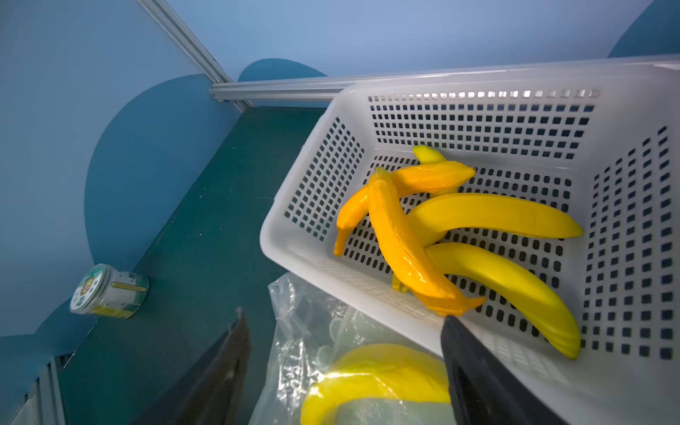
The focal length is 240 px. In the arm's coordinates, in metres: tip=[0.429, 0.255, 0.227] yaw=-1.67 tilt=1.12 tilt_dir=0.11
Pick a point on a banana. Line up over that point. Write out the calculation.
Banana: pixel (466, 260)
Where the gripper would land: (410, 363)
Offset right in the picture ≈ 0.067 m
Offset up in the picture ≈ 0.081 m
Picture right, in the arm's axes = (cos(yaw), sin(yaw)) = (cos(-1.67), sin(-1.67)) = (-0.099, -0.995)
Picture up, in the arm's axes = (-sin(yaw), cos(yaw)) = (0.995, -0.099)
Move = offset right · picture right + offset up · picture up = 0.067 · (-0.099, -0.995) + 0.081 · (0.995, -0.099) = (0.074, -0.075) m
Target = tip + move = (0.429, 0.255) + (0.074, -0.075) = (0.503, 0.180) m
Distance to move = √(0.074² + (-0.075)²) = 0.105 m
Lined up already (within 0.02 m)? 0.105 ≥ 0.02, so no
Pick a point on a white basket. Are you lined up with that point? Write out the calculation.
White basket: pixel (563, 133)
Where the gripper would land: (410, 363)
Offset right in the picture ≈ 0.193 m
Offset up in the picture ≈ 0.191 m
Picture right, in the arm's axes = (cos(yaw), sin(yaw)) = (cos(-1.67), sin(-1.67)) = (-0.099, -0.995)
Picture up, in the arm's axes = (-sin(yaw), cos(yaw)) = (0.995, -0.099)
Move = offset right · picture right + offset up · picture up = 0.193 · (-0.099, -0.995) + 0.191 · (0.995, -0.099) = (0.171, -0.211) m
Target = tip + move = (0.429, 0.255) + (0.171, -0.211) = (0.600, 0.044) m
Distance to move = √(0.171² + (-0.211)²) = 0.272 m
Lined up (within 0.02 m)? 0.272 ≥ 0.02, so no
